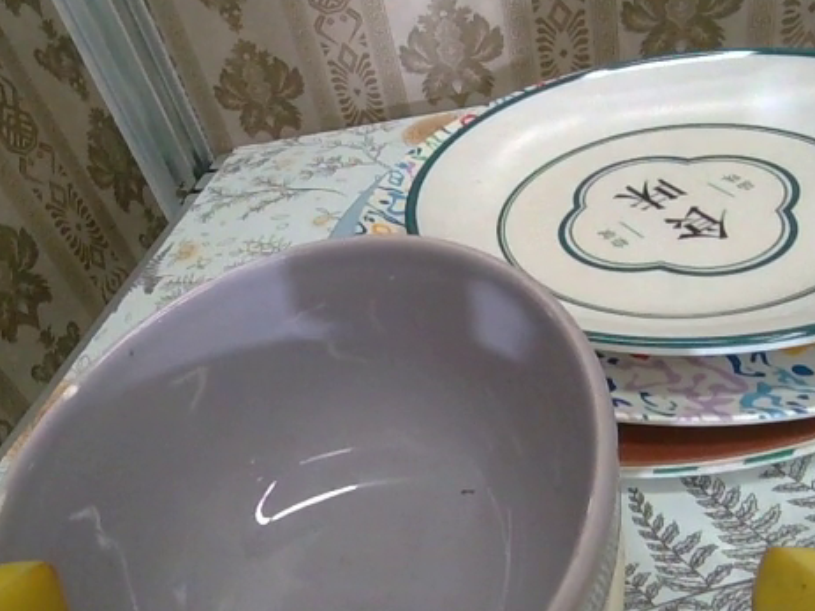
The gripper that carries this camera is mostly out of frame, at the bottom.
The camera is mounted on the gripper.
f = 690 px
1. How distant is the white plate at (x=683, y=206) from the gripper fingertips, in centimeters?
The straight-line distance between the gripper tips and the white plate at (x=683, y=206) is 21.2 centimeters.
